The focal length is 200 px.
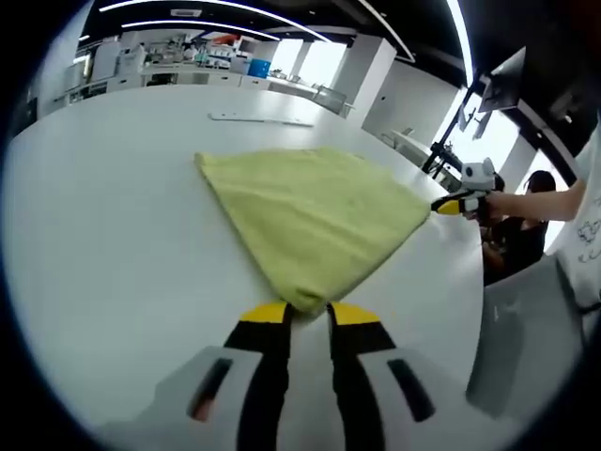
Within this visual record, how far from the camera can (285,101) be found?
73.9cm

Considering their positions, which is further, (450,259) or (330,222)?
(450,259)

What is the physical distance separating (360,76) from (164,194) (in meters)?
4.565

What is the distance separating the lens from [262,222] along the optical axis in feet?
0.563

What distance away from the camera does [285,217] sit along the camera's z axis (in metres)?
0.185

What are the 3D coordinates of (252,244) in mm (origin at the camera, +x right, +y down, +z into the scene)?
(-44, 18, 151)

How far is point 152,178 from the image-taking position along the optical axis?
16.3 centimetres

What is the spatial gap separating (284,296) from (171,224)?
0.363ft

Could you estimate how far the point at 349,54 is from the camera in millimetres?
3223

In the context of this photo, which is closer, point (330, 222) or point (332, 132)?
point (330, 222)

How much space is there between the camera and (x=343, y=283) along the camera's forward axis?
6.03 inches

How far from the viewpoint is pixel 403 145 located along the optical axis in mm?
2221

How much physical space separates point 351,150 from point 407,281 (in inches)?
14.24

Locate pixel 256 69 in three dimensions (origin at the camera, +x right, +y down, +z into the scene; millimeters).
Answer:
(-642, -1905, 1896)

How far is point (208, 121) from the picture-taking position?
0.319m

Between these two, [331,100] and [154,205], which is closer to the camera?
[154,205]

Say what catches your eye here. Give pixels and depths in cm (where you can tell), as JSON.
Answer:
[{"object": "yellow cloth", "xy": [315, 221], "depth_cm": 19.6}, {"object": "shelves", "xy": [177, 58]}]

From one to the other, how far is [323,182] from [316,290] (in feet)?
0.540
